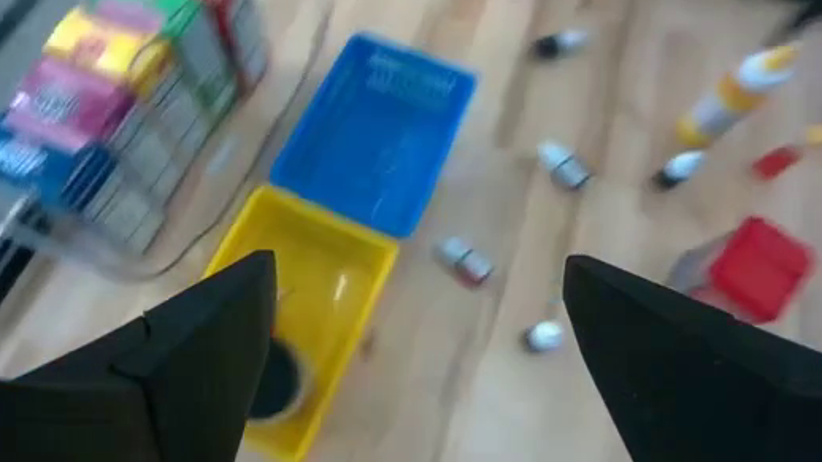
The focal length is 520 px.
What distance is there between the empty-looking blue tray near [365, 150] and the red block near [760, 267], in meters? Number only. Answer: 0.296
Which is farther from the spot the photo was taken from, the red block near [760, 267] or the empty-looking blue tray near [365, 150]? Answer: empty-looking blue tray
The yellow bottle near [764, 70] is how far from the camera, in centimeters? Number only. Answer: 37.5
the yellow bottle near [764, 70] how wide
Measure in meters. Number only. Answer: 0.032
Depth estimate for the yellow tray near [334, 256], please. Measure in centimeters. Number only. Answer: 40.2
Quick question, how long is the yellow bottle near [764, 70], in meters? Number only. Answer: 0.115
